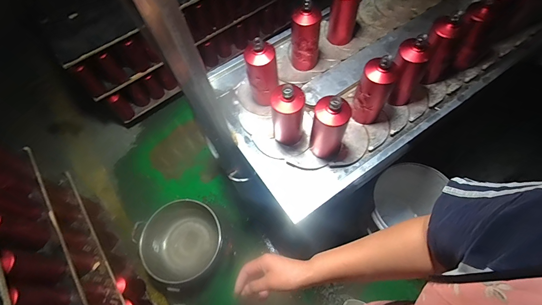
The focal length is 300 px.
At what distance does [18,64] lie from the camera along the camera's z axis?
135.2 cm

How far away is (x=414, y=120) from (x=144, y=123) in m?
1.393

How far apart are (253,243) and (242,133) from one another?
81.6cm

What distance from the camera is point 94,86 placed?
139.0 centimetres

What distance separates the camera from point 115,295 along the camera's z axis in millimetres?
1010

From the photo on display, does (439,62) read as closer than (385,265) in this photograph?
No

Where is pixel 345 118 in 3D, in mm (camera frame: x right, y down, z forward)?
(160, -72, 641)

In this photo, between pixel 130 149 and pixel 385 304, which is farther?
pixel 130 149

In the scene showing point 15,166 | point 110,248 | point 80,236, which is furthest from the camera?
point 110,248

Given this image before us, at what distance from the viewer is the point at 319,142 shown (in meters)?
0.774

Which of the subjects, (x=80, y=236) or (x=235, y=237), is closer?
(x=80, y=236)

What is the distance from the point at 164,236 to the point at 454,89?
46.75 inches

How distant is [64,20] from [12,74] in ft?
1.135

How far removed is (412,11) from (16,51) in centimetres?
164.4

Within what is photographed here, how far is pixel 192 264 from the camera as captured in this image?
1.288 metres

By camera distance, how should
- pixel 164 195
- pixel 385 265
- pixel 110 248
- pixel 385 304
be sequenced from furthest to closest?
pixel 164 195, pixel 110 248, pixel 385 304, pixel 385 265

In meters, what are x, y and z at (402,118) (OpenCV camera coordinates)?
(0.371, -0.096, 0.840)

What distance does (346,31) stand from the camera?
93.7cm

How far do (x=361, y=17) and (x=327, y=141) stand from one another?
0.543m

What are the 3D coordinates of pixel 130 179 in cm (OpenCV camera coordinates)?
(-72.6, 13.8, 154.4)

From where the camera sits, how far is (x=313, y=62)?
91.2 cm

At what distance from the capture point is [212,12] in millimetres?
1501

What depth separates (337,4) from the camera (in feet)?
2.829
